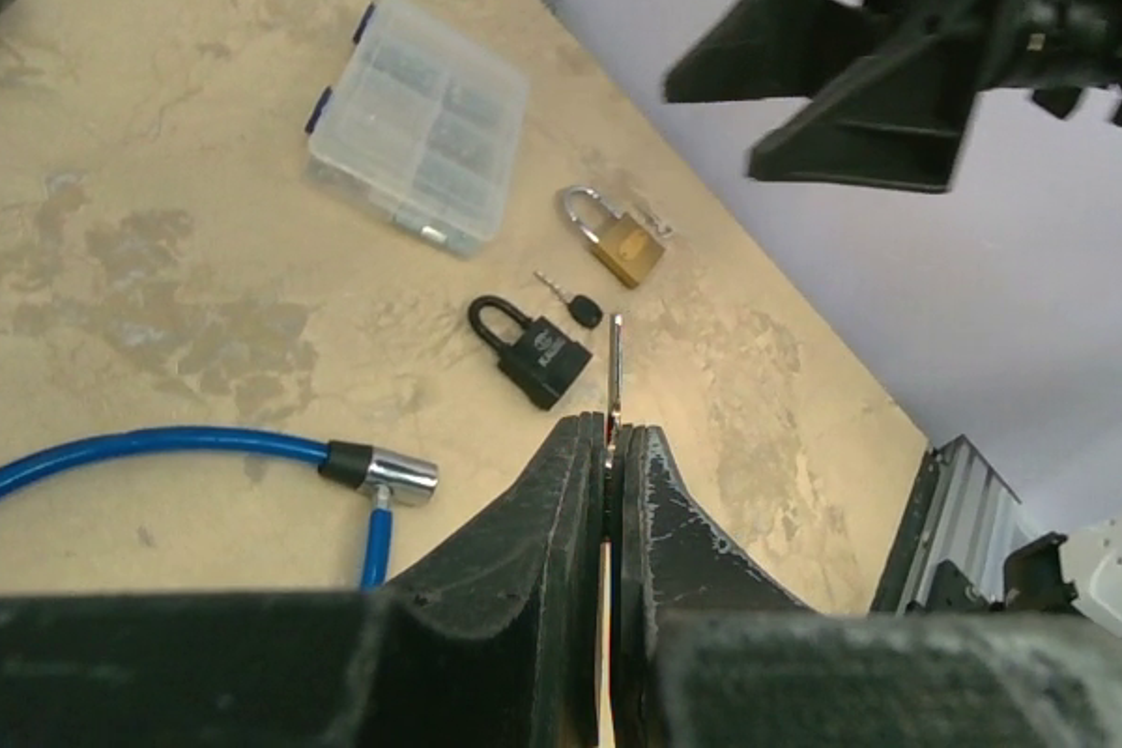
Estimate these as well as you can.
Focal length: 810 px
The camera is separated from the brass padlock located at (625, 244) by seventy centimetres.
Of the black padlock located at (543, 363) and the small key located at (582, 307), the one sitting further away is the small key.
To grasp the black padlock located at (543, 363), the gripper must open about five centimetres.
The estimated length of the black padlock located at (543, 363) is nine centimetres.
